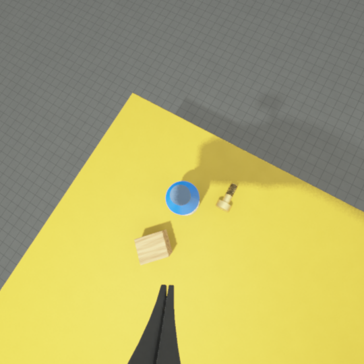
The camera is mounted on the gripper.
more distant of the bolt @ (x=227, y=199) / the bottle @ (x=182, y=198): bolt
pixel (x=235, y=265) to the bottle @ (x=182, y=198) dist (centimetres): 20.4
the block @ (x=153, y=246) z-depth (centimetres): 36.3
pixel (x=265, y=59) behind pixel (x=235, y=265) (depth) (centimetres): 97.9
